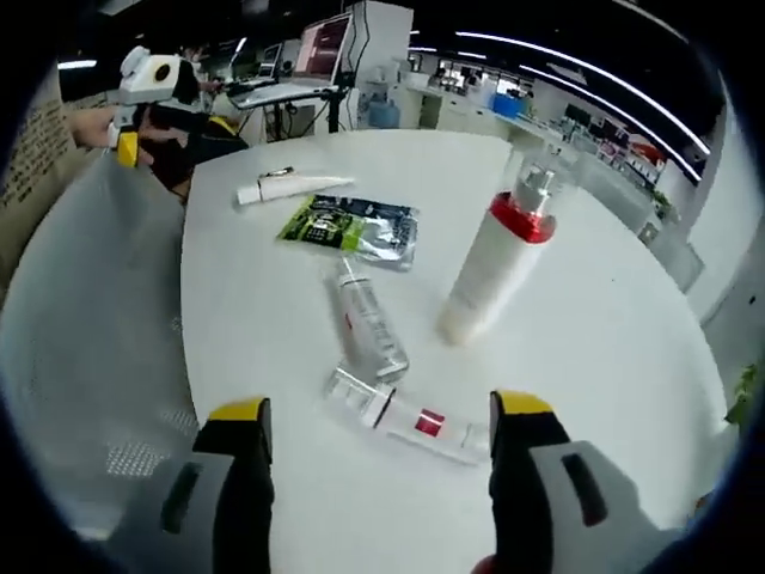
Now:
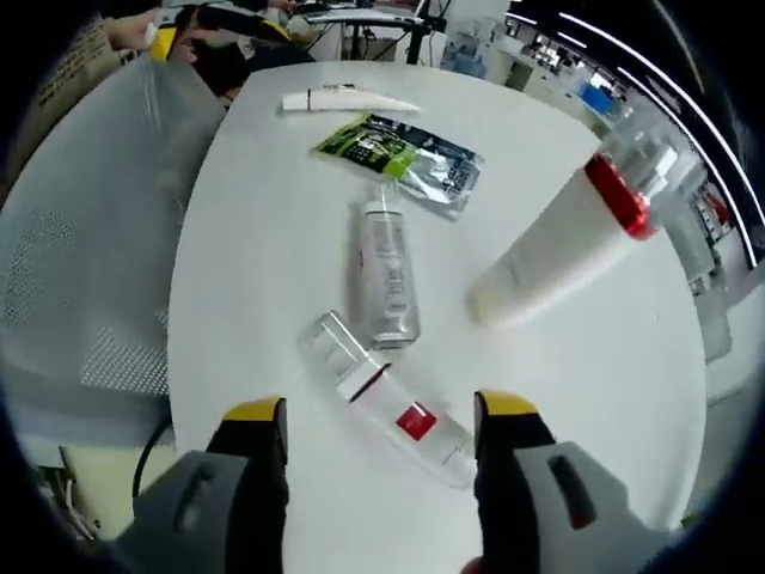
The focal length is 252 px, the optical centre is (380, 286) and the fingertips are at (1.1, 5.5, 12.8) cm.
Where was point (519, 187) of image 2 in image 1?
[453, 224]
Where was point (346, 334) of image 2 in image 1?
[354, 380]
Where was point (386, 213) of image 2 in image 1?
[355, 281]
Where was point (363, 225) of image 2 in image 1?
[342, 295]
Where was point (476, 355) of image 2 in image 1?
[460, 367]
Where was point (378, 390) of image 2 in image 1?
[392, 412]
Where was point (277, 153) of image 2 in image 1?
[247, 247]
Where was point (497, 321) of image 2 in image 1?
[465, 337]
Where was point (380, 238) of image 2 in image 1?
[357, 302]
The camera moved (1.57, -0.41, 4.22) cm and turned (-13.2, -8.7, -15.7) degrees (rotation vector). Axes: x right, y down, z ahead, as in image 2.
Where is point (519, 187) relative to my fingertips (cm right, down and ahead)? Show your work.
In image 1: (453, 224)
Lens distortion: too large to triangulate
Depth ≈ 24.2 cm
Right of the camera ≈ 16.0 cm
Down from the camera ≈ -11.4 cm
Offset = (right, down, depth) - fingertips = (16.0, -11.4, 24.2) - (1.1, 5.5, 12.8) = (14.9, -16.9, 11.4) cm
Would the fingertips close on that exact spot? no
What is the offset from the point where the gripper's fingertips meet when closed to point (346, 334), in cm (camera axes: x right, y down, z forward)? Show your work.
In image 1: (354, 380)
Lens distortion: small
With the camera's turn undone = (354, 380) rotated by (13.2, 8.7, 15.7) degrees = (377, 313)
Shift in x = 377 - 346 = 31 px
Pixels from centre = 377 - 380 = -3 px
Depth = (focal length * move right - pixels from centre * move ahead) / shift = (252 * 1.57 - (-3) * 4.22) / 31 = (395.64 - (-12.66)) / 31 = 408.3 / 31 = 13.2 cm
Right of the camera = (x - centre x) * depth / focal length = (346 - 380) * 13.2 / 252 = -1.8 cm
Down from the camera = (y - centre y) * depth / focal length = (334 - 286) * 13.2 / 252 = 2.5 cm
Offset = (right, down, depth) - fingertips = (-1.8, 2.5, 13.2) - (1.1, 5.5, 12.8) = (-2.9, -3.0, 0.4) cm
Would the fingertips close on that exact spot? no
